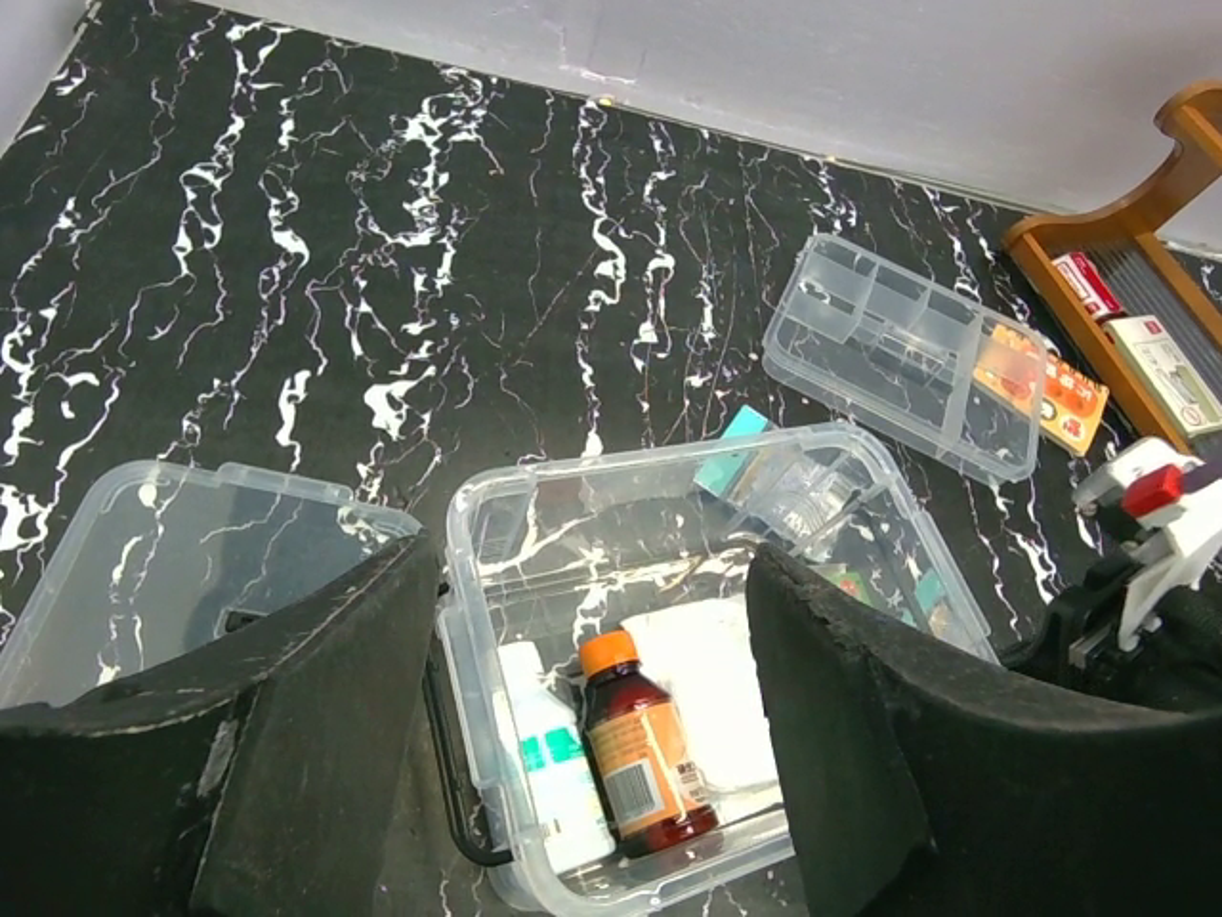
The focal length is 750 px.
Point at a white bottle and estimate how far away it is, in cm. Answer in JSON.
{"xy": [579, 839], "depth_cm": 30.9}
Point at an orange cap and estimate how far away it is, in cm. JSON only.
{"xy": [613, 648], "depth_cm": 36.6}
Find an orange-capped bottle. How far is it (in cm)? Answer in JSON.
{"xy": [634, 726], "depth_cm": 34.0}
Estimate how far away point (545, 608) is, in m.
0.404
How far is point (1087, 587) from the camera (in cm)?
33.1
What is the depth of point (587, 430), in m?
0.470
